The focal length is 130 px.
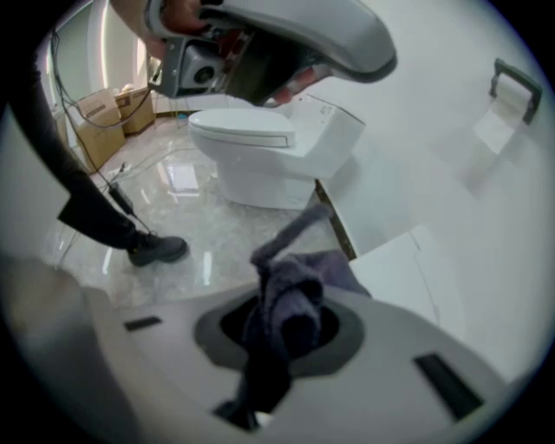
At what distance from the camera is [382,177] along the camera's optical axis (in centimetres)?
51.0

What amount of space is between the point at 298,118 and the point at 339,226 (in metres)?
0.68

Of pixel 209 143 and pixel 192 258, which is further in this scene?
pixel 192 258

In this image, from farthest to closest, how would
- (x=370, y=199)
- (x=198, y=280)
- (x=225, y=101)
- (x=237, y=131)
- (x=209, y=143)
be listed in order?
(x=225, y=101) > (x=370, y=199) > (x=198, y=280) > (x=209, y=143) > (x=237, y=131)

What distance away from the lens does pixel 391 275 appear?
0.15m

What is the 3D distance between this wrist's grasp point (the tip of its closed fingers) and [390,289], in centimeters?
16.9

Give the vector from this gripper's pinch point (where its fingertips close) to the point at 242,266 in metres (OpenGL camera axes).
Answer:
(-0.160, -0.160, -0.458)

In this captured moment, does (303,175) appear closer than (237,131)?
No

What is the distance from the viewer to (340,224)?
30.91 inches

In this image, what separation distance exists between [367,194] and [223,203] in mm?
803

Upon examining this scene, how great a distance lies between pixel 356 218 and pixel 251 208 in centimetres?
61.6

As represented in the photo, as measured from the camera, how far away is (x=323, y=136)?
432mm

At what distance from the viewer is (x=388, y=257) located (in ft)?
0.54

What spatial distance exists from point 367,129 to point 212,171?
1.03 metres

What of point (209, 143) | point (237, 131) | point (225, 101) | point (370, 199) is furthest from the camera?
point (225, 101)

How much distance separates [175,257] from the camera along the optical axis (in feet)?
1.58

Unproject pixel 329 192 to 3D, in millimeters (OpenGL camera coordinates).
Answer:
(357, 192, -894)

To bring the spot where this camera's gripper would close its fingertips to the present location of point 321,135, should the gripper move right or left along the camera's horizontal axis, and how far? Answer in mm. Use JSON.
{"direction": "right", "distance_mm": 165}

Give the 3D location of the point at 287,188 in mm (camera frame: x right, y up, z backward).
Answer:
(46, 173, -712)

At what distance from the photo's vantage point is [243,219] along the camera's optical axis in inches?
27.89

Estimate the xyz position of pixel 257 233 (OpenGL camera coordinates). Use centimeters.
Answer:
(-11.2, -7.4, -68.3)

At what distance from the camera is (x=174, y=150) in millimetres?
954

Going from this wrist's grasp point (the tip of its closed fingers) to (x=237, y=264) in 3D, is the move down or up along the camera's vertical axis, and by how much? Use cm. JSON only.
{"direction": "down", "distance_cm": 14.9}

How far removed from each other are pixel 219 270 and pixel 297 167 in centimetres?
56.3

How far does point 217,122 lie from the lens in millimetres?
389

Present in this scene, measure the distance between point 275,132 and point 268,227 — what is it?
47.0 cm

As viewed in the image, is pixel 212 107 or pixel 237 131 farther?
pixel 212 107
